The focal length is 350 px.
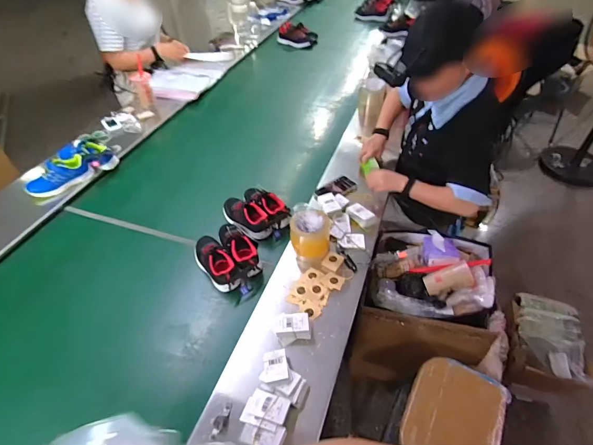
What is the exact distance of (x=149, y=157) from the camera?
139.4 centimetres

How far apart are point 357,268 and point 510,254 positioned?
1.232 meters

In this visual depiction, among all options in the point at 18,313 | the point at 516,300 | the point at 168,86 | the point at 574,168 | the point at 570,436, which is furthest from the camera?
the point at 574,168

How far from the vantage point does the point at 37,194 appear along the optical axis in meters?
1.141

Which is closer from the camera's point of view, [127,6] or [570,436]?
[570,436]

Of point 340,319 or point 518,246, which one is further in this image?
point 518,246

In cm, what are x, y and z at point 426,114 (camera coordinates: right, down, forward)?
(40.9, -33.6, 108.5)

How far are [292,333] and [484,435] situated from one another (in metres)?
0.546

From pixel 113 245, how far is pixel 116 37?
3.597 ft

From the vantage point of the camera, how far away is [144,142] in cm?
144.8

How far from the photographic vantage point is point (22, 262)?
1.011 m

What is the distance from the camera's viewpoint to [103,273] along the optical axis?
3.367ft

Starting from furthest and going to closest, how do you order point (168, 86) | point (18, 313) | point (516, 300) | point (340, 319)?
point (168, 86), point (516, 300), point (18, 313), point (340, 319)

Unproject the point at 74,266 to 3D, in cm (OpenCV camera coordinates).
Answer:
(-64.1, 12.9, 103.1)

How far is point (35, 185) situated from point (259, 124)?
0.888 metres

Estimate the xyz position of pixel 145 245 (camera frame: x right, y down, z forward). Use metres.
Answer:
(-0.456, 0.071, 1.072)

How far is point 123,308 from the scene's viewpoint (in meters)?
0.967

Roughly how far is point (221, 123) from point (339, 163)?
66.6cm

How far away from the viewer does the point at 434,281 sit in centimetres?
102.5

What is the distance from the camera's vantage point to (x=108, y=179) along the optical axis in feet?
4.142

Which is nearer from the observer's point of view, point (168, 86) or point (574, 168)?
point (168, 86)

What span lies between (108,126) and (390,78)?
1.137 meters

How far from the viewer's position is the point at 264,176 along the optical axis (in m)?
1.422
